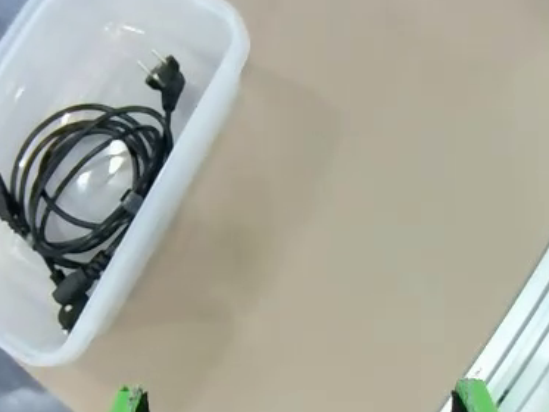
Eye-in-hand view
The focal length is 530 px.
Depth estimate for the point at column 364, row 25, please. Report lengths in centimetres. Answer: approximately 52.3 cm
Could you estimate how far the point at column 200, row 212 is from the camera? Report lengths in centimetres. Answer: approximately 50.5 cm
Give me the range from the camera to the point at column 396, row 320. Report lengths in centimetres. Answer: approximately 47.3 cm
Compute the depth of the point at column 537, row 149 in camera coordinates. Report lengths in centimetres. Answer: approximately 48.7 cm
